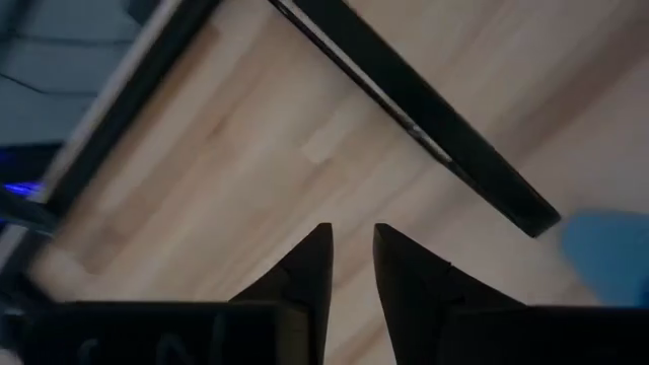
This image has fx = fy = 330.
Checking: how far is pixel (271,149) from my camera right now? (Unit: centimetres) Approx. 29.6 cm
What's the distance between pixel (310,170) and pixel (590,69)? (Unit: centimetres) Approx. 22.9 cm
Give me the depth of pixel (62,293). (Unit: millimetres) Approx. 373 mm
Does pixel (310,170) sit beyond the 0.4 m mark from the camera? No
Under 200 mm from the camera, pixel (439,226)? No
